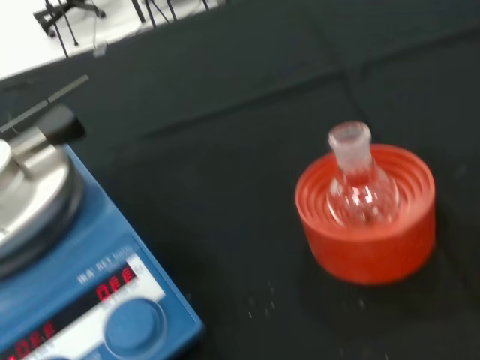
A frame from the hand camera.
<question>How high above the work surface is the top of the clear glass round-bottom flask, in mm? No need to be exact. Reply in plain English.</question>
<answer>It reaches 94 mm.</answer>
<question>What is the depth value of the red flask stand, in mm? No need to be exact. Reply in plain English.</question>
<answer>Looks like 300 mm.</answer>
